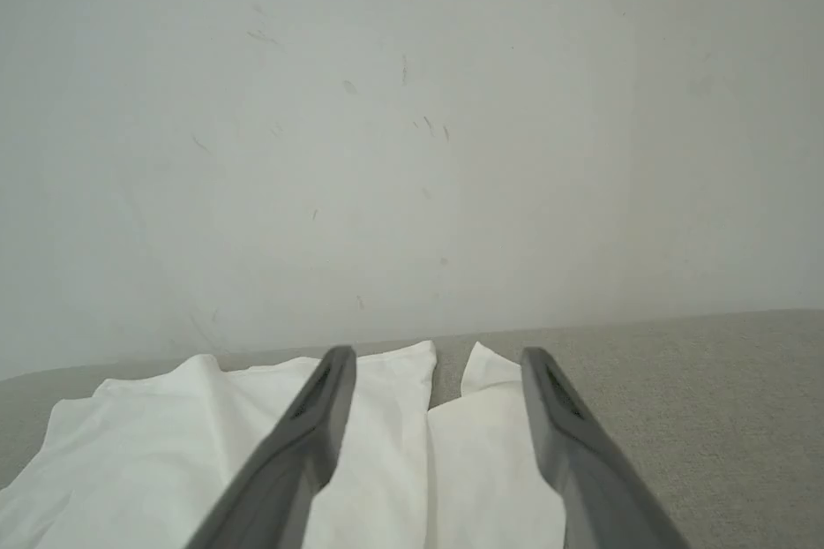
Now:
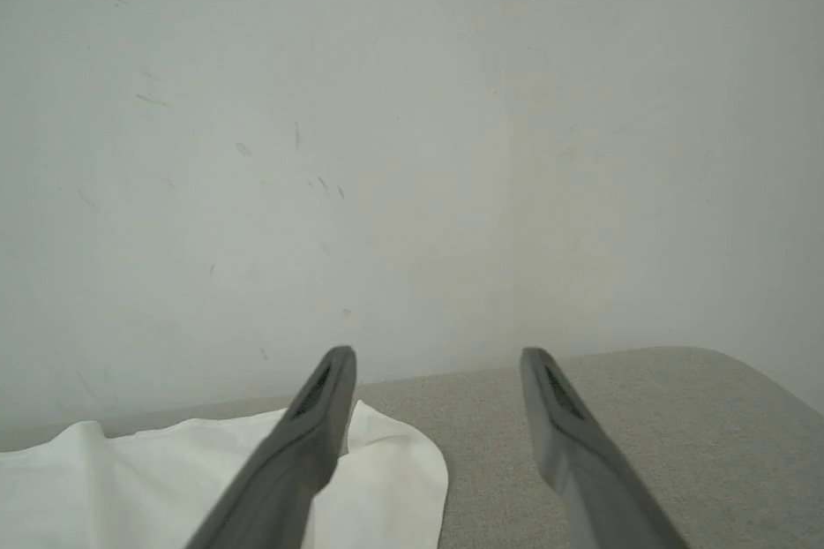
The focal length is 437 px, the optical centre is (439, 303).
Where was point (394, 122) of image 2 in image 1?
[508, 53]
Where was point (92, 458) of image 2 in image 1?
[211, 388]
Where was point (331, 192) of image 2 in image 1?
[436, 133]
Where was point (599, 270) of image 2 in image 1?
[726, 222]
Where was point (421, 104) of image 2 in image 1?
[538, 31]
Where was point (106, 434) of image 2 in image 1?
[221, 368]
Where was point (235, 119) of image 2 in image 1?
[343, 55]
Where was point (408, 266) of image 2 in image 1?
[511, 214]
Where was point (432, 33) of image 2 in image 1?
out of view
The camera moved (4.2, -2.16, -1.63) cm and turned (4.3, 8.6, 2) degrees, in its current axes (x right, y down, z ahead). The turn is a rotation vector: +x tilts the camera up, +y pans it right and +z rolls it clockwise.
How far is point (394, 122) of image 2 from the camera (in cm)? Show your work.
Match in image 1: (508, 53)
Lens distortion: small
Without the rotation = (508, 53) rotated by (-4.3, -8.6, -2) degrees = (433, 96)
Disparity in x = 433 − 394 = 39 px
Pixels from centre = 433 − 439 = -6 px
Depth = (focal length × move right − pixels from centre × move ahead) ÷ disparity = (437 × 4.2 − (-6) × (-1.63)) ÷ 39 = (1835.4 − 9.78) ÷ 39 = 1825.62 ÷ 39 = 46.8 cm
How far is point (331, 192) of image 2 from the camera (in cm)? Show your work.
Match in image 1: (436, 133)
Lens distortion: small
Without the rotation = (436, 133) rotated by (-4.3, -8.6, -2) degrees = (365, 169)
Disparity in x = 365 − 331 = 34 px
Pixels from centre = 365 − 439 = -74 px
Depth = (focal length × move right − pixels from centre × move ahead) ÷ disparity = (437 × 4.2 − (-74) × (-1.63)) ÷ 34 = (1835.4 − 120.62) ÷ 34 = 1714.78 ÷ 34 = 50.4 cm
